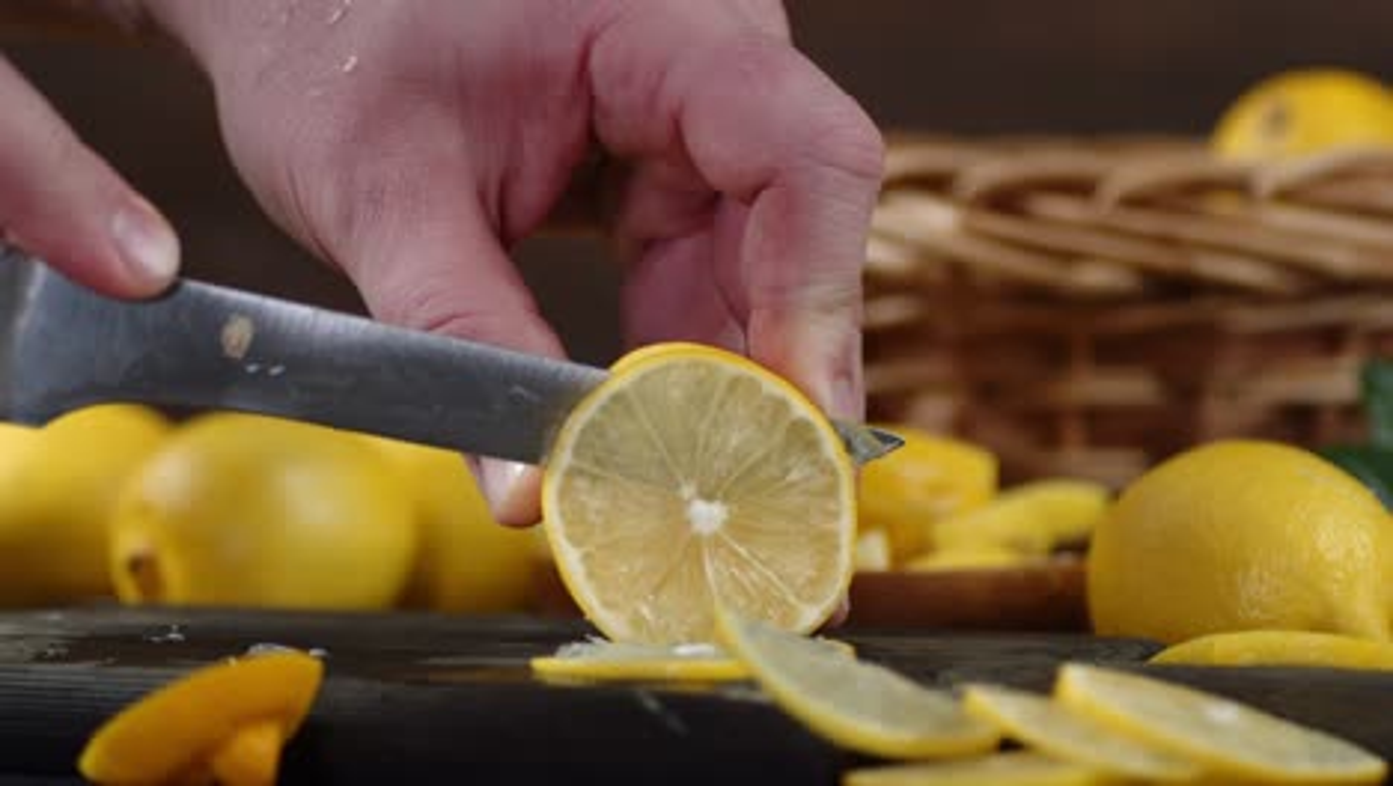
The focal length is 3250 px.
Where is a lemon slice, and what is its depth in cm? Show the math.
Position in the image: (650, 662)
Edge pixels: (534, 665), (855, 653)
Apparent size = √((855 - 534)² + (665 - 653)²) = 321 px
Actual size ≈ 5.7 cm
Distance from the camera = focal length × actual size / apparent size = 3250 × 5.7 / 321 = 57.7 cm
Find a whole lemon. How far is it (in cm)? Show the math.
Position in the image: (263, 519)
Edge pixels: (117, 519), (412, 519)
Apparent size = 412 - 117 = 295 px
Actual size ≈ 6.8 cm
Distance from the camera = focal length × actual size / apparent size = 3250 × 6.8 / 295 = 74.9 cm
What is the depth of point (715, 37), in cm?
65.8
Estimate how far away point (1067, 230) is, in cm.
87.9
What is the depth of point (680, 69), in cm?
66.0
